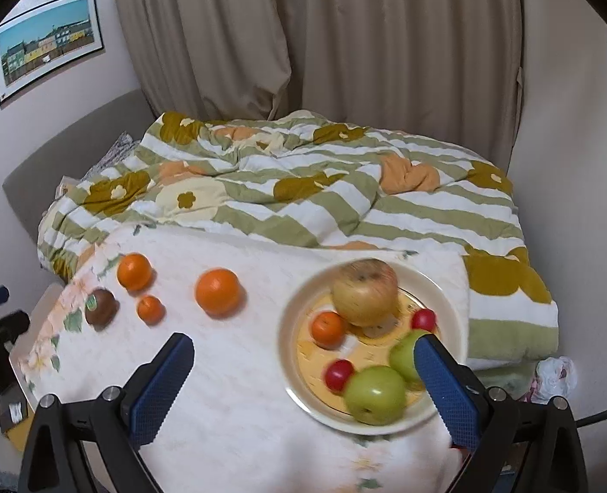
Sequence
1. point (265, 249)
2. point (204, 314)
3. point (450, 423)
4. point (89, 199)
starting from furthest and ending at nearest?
point (89, 199)
point (265, 249)
point (204, 314)
point (450, 423)

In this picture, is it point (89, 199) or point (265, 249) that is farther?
point (89, 199)

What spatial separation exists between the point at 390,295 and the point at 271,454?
7.63 inches

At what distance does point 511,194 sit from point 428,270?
0.787 metres

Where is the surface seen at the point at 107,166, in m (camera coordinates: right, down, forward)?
(-1.010, -0.433, 1.058)

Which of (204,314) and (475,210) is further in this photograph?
(475,210)

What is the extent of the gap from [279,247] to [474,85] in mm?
1241

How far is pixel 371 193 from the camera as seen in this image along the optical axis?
73.8 cm

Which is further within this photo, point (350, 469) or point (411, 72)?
point (411, 72)

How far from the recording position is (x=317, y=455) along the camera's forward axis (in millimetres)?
190

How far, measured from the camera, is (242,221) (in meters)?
0.722

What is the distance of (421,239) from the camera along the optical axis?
0.582m

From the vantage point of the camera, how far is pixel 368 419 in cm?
18.2

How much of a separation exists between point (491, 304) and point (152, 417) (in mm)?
510

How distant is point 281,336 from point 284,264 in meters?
0.124

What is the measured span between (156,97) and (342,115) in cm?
118.2

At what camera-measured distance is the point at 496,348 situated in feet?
1.164

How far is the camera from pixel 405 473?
16.1cm

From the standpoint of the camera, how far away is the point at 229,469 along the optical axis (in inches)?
7.09

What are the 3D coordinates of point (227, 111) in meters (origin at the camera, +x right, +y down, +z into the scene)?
(-0.423, -0.762, 1.310)

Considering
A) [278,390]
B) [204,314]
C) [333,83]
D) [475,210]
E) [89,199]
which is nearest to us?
[278,390]

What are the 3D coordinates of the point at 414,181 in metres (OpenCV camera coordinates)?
(0.351, -0.211, 0.774)

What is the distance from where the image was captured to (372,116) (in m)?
1.227
